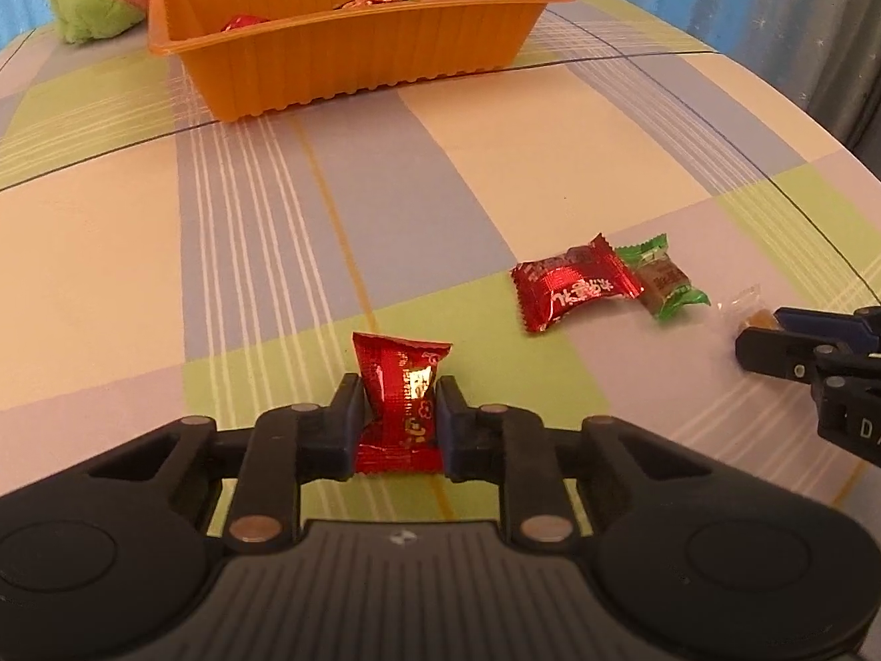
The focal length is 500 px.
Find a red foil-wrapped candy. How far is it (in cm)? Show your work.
Pixel: (400, 400)
Opposite edges: (401, 338), (401, 473)
Apparent size = 473 − 338 = 135 px
Physical size ≈ 4.3 cm
Distance from the camera = focal length × physical size ÷ apparent size = 500 × 4.3 ÷ 135 = 15.9 cm
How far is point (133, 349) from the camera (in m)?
0.180
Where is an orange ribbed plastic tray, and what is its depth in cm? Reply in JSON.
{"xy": [347, 37], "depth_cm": 25.8}
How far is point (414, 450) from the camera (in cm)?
14.4
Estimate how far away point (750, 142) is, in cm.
30.1
